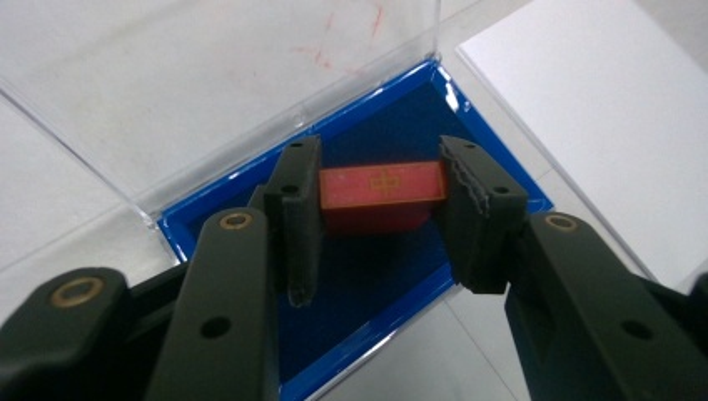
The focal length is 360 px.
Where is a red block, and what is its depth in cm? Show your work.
Location: (379, 199)
Edges: (321, 203), (444, 194)
Span in pixels = √((444 − 321)² + (203 − 194)²) = 123 px
Physical span ≈ 3.3 cm
Distance from the camera = focal length × physical span / span in pixels = 360 × 3.3 / 123 = 9.7 cm
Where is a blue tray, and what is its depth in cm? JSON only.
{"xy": [384, 271], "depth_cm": 13.5}
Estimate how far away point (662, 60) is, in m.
0.192
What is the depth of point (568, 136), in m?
0.174
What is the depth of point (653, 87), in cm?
18.7
